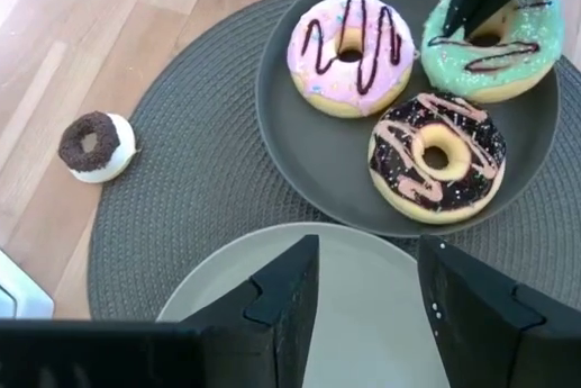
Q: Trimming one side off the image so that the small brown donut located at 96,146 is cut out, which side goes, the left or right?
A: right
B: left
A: B: left
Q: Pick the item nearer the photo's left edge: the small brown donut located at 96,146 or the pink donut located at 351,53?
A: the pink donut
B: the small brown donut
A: B: the small brown donut
